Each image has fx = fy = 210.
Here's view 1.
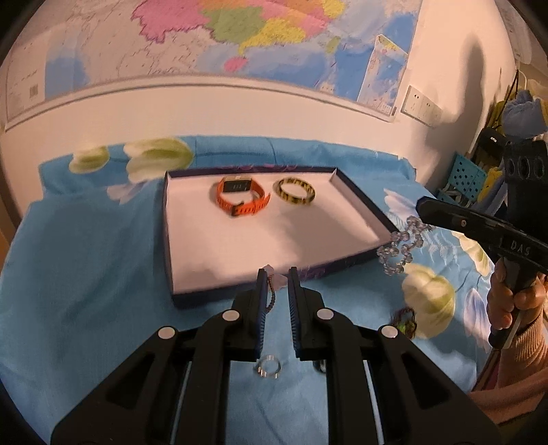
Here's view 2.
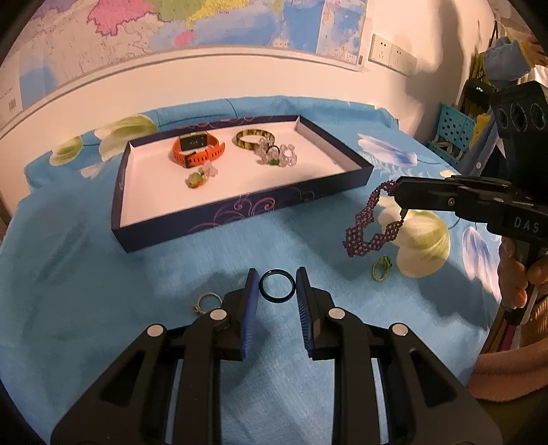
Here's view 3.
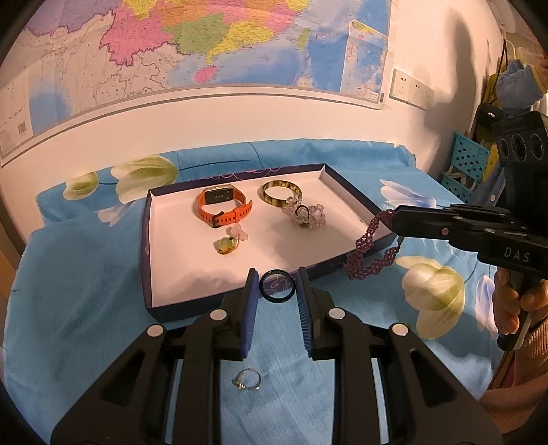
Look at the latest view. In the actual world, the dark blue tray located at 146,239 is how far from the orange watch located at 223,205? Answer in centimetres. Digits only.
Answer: 12.2
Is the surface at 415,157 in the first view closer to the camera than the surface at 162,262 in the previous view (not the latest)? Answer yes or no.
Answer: no
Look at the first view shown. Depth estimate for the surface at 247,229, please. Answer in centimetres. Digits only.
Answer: 25.0
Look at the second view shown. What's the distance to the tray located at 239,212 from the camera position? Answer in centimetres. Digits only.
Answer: 19.0
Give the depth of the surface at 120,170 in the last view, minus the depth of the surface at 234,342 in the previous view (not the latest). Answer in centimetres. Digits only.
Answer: 21.4
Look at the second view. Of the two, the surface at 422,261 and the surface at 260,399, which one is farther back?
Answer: surface at 422,261
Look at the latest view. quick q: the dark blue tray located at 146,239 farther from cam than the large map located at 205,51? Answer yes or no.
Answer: no
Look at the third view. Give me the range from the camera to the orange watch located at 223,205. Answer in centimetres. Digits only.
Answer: 28.8
